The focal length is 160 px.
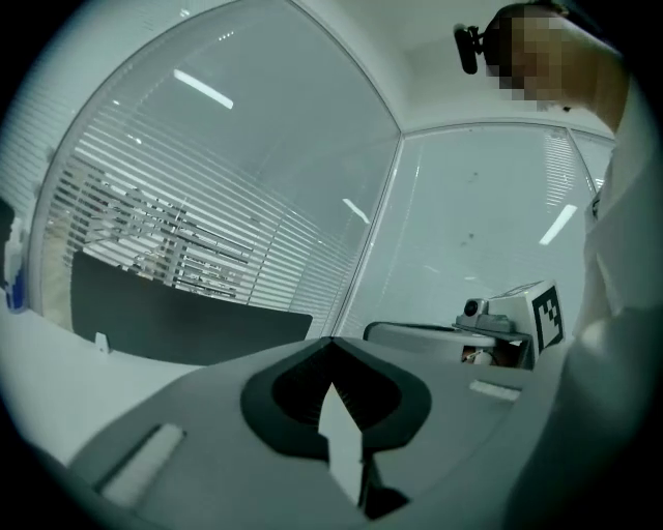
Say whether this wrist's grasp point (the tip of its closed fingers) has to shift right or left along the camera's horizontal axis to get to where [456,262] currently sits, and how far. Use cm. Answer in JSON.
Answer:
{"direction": "right", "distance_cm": 48.8}

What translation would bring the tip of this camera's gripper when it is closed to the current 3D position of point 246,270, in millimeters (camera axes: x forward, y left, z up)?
(334, 269, 27)

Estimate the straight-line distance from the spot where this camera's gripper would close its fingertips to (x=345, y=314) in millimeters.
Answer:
686

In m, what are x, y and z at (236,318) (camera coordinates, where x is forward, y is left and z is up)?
(0.413, 0.283, -0.169)

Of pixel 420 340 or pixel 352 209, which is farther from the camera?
pixel 352 209

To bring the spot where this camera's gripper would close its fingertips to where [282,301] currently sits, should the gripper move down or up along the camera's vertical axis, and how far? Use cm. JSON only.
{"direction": "down", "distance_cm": 9.2}

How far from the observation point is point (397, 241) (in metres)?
0.717

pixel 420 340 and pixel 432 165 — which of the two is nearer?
pixel 420 340

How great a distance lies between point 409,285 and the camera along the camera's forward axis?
2.037 ft

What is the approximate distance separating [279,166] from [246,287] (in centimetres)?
40.0

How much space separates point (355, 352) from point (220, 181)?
48.5 cm

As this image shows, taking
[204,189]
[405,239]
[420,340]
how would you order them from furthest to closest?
[405,239] → [204,189] → [420,340]

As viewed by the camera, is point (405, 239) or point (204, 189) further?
point (405, 239)

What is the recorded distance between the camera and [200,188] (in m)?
0.310

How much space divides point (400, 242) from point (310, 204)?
450 mm

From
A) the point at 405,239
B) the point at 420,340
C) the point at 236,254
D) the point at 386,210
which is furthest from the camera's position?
the point at 386,210

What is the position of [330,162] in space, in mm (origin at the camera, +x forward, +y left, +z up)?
(568, 1, 404)

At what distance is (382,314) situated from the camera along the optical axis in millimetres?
655

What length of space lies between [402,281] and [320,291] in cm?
36.0

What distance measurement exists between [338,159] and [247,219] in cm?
44.6

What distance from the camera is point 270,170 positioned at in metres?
0.429

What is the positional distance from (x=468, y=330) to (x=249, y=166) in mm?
577

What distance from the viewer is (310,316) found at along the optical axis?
60.9cm

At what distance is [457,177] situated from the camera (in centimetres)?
59.2

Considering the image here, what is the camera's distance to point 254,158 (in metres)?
0.385

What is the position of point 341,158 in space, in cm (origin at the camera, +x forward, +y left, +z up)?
(59.7, -4.3, 44.2)

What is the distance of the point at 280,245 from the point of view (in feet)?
1.665
